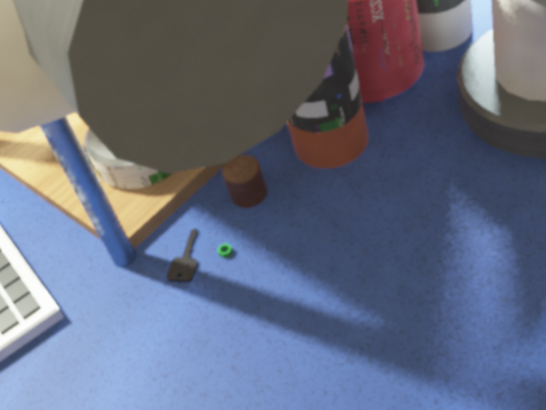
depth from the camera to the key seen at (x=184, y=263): 0.68m
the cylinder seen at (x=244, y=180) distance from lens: 0.69m
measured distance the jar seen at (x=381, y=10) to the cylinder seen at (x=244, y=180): 0.16m
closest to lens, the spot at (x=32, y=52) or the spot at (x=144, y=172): the spot at (x=32, y=52)
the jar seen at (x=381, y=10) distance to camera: 0.68m
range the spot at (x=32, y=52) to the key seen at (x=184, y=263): 0.40m
